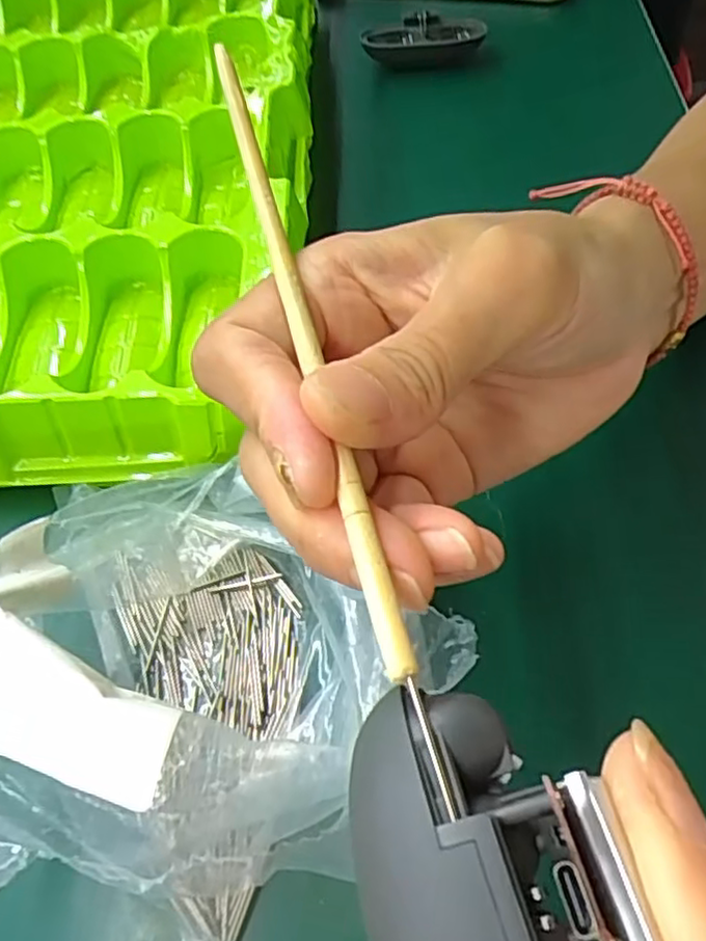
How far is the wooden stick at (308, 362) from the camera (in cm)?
15.5
